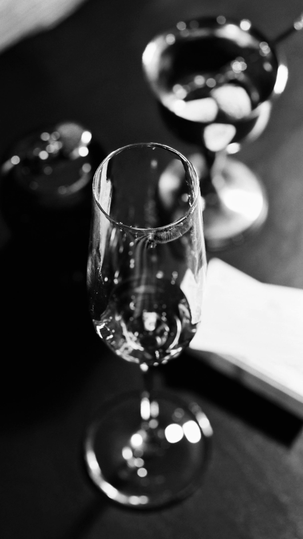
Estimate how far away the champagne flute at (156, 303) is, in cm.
44.1
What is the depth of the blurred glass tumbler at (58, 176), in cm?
52.7
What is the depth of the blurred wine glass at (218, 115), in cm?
56.5
